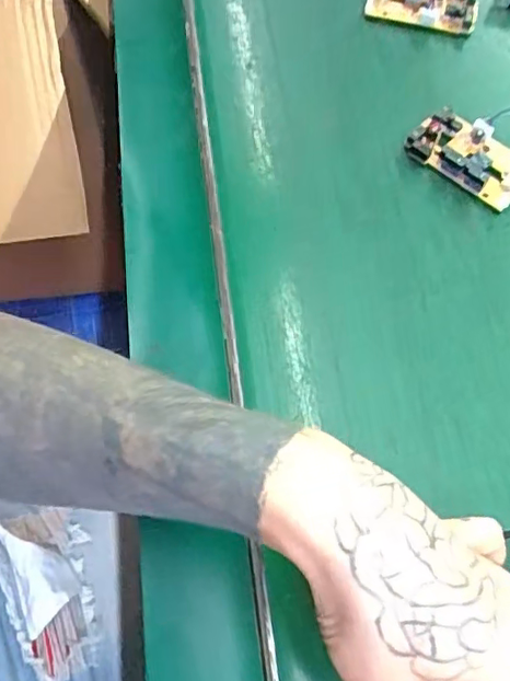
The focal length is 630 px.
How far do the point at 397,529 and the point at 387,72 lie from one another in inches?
14.16

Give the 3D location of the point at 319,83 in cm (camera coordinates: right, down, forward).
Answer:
(4.4, -17.8, 45.0)

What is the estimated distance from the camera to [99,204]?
0.564 m

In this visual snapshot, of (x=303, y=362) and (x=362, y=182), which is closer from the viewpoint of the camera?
(x=303, y=362)

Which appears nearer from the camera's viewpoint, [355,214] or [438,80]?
[355,214]

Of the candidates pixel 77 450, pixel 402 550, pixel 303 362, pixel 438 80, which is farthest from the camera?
pixel 438 80

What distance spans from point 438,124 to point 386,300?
139mm

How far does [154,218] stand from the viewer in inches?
15.69

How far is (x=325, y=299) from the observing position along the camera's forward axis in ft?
1.183

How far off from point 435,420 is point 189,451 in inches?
6.23

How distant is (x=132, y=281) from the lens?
367 millimetres

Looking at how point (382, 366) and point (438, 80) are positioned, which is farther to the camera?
point (438, 80)

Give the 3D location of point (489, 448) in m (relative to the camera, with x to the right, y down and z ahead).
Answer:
(0.122, 0.056, 0.328)

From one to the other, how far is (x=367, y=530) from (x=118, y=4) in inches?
17.37

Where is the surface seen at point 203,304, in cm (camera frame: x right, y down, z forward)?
(-3.0, -2.0, 36.3)

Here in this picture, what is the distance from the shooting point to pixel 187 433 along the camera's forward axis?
23.1cm

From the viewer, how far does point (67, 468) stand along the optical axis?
9.68 inches

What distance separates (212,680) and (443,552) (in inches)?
4.73

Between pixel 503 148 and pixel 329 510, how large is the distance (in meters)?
0.313

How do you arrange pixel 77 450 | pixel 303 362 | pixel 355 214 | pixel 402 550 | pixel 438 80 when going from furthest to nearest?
pixel 438 80
pixel 355 214
pixel 303 362
pixel 77 450
pixel 402 550

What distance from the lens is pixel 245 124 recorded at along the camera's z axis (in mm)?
423

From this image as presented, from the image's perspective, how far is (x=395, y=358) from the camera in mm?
347

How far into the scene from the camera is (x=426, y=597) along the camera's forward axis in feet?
0.680
